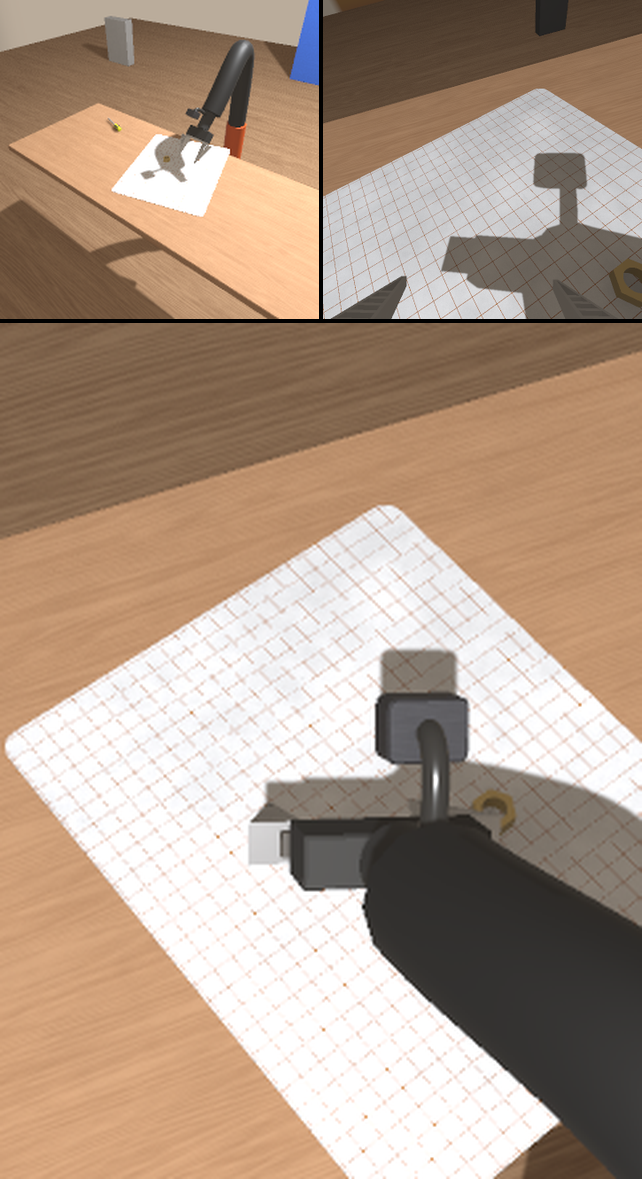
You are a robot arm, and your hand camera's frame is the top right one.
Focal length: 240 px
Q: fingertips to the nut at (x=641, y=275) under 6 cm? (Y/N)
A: N
